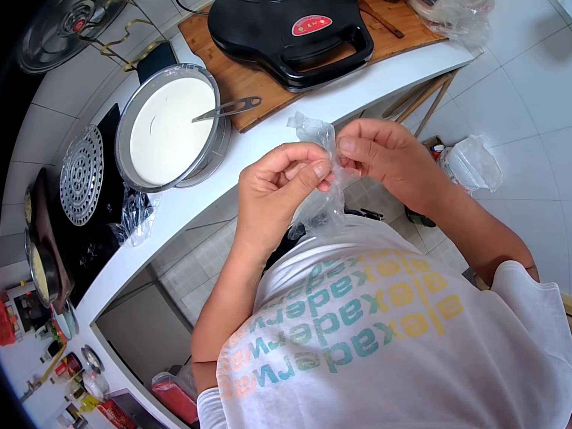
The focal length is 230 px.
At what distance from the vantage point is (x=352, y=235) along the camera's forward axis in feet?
0.98

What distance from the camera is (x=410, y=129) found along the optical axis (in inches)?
47.31

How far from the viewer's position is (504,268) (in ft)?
0.48

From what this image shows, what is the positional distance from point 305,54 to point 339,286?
16.06 inches

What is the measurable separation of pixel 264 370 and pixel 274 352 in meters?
0.02

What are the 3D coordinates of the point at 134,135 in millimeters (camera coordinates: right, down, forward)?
(-386, -195, 458)

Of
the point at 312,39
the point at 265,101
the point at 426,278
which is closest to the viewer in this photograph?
the point at 426,278

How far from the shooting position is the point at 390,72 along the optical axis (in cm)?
47.3

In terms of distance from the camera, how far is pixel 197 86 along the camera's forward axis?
0.44 meters

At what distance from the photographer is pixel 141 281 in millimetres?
1107

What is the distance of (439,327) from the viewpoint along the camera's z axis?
0.420 feet

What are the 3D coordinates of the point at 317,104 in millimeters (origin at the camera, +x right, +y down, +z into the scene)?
(66, -262, 500)

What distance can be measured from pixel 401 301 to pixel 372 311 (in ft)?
0.09

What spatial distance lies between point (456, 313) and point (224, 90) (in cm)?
58.8

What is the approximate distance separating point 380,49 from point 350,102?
17.7 cm

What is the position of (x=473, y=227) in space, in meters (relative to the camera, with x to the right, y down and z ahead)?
(0.177, 0.011, 0.165)

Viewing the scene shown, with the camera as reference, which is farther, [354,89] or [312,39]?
[354,89]

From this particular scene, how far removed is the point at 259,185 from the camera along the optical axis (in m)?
0.18

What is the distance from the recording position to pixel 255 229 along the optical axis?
7.46 inches

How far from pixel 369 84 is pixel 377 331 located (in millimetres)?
550

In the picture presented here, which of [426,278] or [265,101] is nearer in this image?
[426,278]

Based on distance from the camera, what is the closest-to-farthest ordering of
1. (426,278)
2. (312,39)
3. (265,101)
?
(426,278), (312,39), (265,101)
